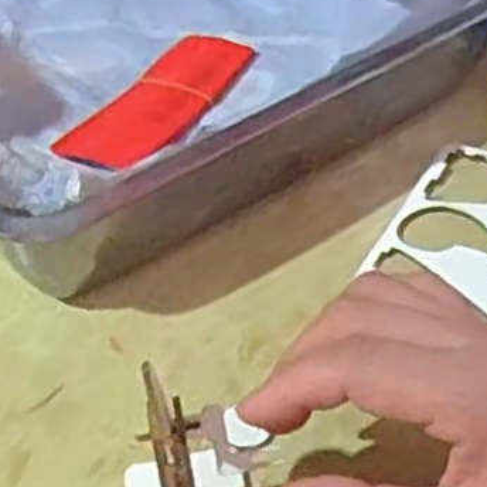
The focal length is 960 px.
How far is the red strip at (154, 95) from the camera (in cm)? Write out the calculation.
Edges: (86, 165), (239, 42)
Real span ≈ 11.4 cm
Span in the image = √((239 - 86)² + (165 - 42)²) = 196 px
Depth = focal length × real span / span in the image = 960 × 11.4 / 196 = 55.8 cm
